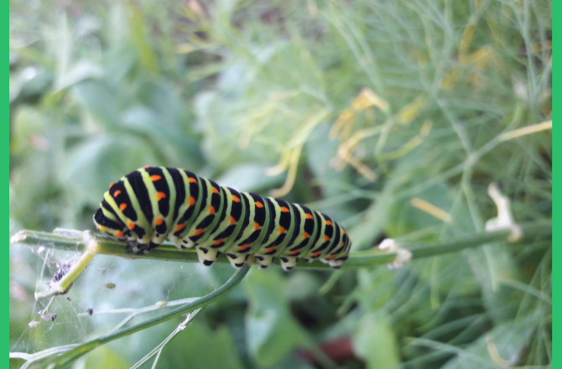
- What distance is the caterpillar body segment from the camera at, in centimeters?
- I'd estimate 8.7cm.
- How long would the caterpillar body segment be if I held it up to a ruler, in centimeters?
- I'd guess 4.0cm.
